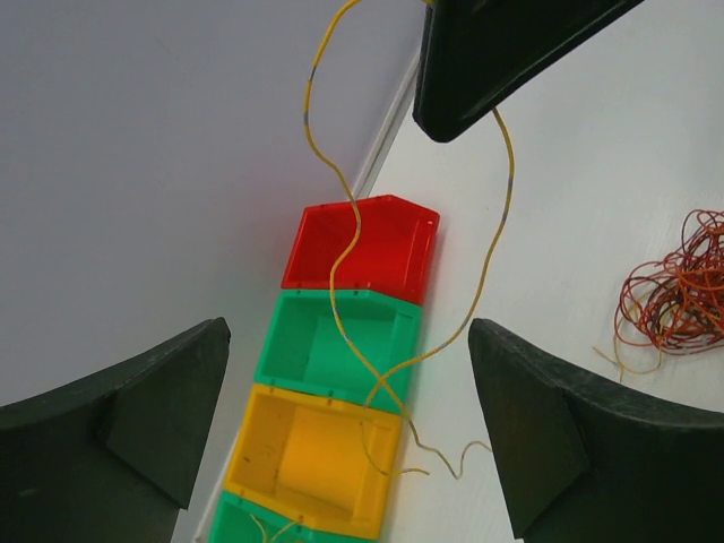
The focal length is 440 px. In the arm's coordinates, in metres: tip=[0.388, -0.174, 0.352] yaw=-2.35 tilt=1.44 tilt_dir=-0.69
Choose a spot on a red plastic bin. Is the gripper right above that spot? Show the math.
Red plastic bin: pixel (388, 263)
Spot straight below the gripper: (575, 450)
Offset right in the picture ~ -0.176 m
Offset up in the picture ~ 0.248 m
Picture right, in the arm's axes = (cos(yaw), sin(yaw)) = (cos(-2.35), sin(-2.35)) = (-0.703, -0.711)
Picture up, in the arm's axes = (-sin(yaw), cos(yaw)) = (0.711, -0.703)
Move = offset right * picture right + offset up * picture up = -0.176 * (-0.703, -0.711) + 0.248 * (0.711, -0.703) = (0.300, -0.049) m
Goal = tip + move = (0.388, -0.174) + (0.300, -0.049) = (0.688, -0.223) m
Distance to move = sqrt(0.300**2 + (-0.049)**2) = 0.304 m
Lined up (within 0.02 m)? 0.304 >= 0.02, so no
